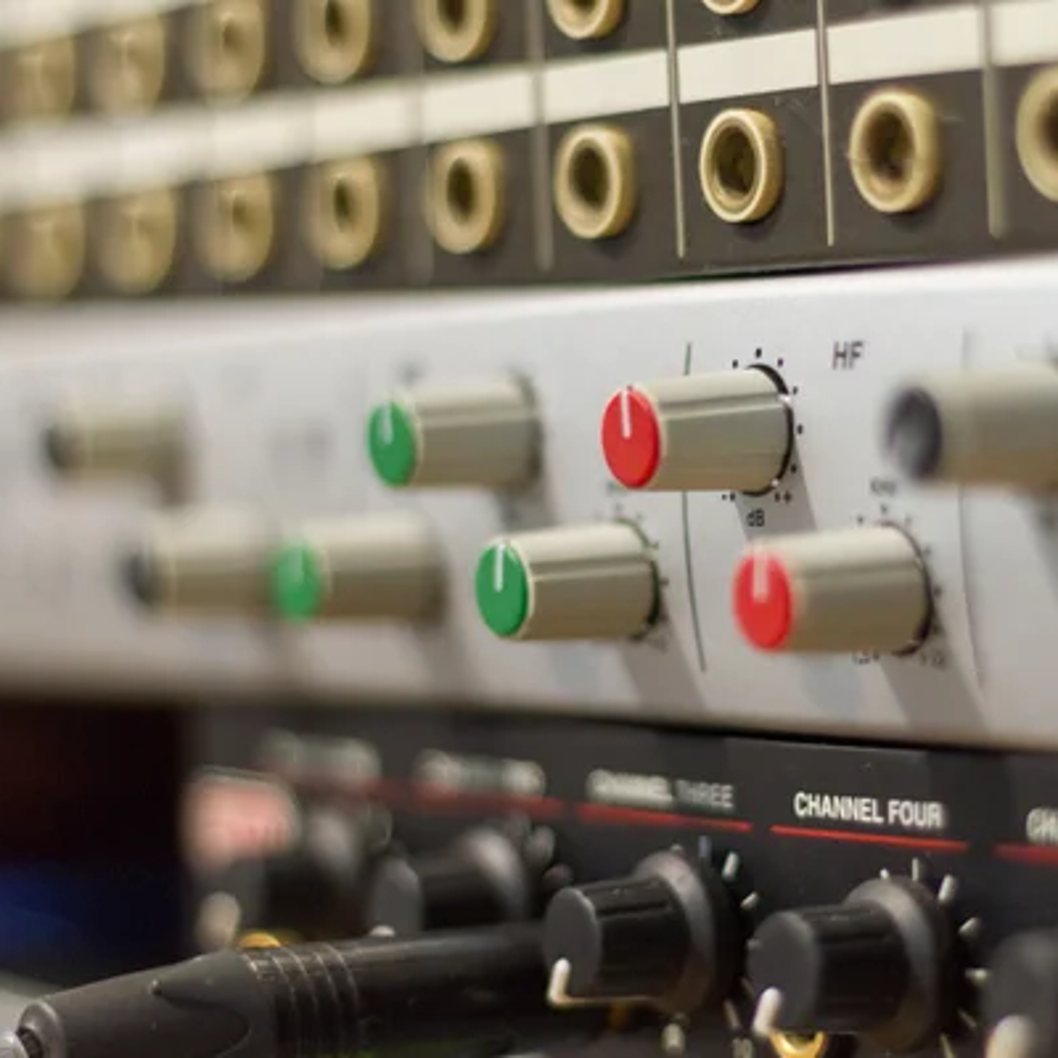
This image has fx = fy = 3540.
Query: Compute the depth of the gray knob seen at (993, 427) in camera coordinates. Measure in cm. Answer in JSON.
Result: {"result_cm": 31.6}
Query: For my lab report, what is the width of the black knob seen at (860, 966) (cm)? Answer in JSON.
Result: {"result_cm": 1.9}
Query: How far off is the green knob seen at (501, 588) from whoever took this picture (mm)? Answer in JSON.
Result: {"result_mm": 363}
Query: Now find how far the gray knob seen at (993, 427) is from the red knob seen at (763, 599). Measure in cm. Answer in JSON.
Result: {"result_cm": 3.3}
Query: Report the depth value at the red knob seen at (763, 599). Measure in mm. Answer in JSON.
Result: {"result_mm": 336}
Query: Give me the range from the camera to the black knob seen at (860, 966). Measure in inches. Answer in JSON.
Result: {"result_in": 12.9}
